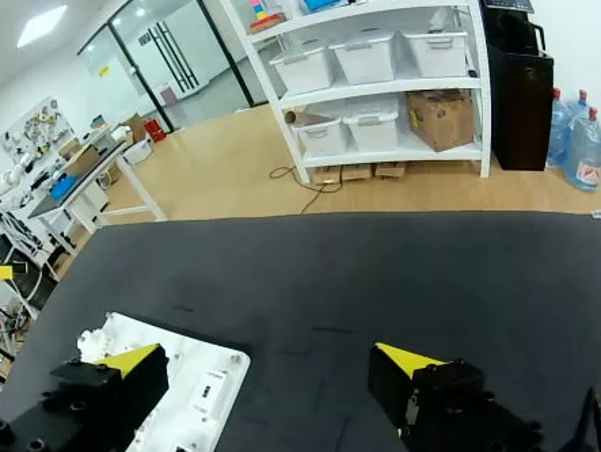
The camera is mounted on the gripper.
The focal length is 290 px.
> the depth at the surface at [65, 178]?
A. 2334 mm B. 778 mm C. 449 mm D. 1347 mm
D. 1347 mm
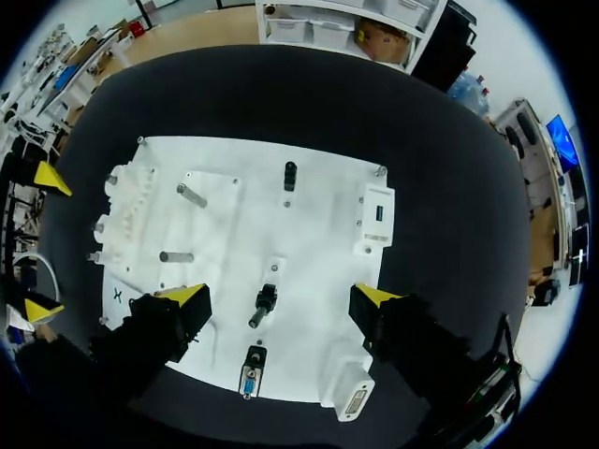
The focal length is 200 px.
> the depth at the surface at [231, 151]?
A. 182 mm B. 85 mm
A. 182 mm
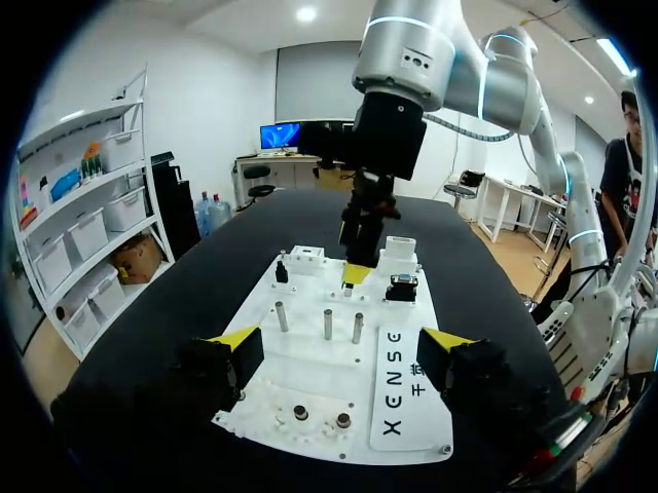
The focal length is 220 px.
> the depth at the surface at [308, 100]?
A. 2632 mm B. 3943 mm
A. 2632 mm
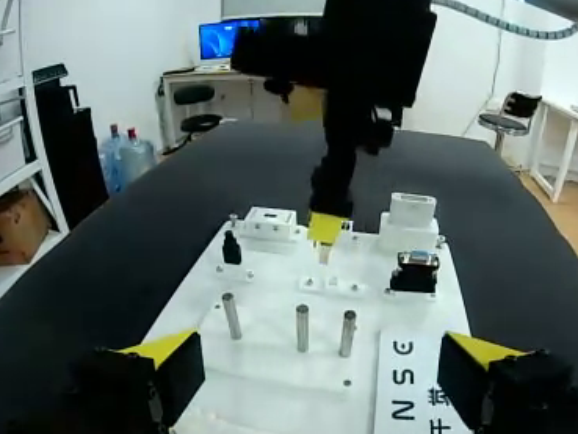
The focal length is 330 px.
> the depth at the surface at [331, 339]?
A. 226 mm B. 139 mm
A. 226 mm
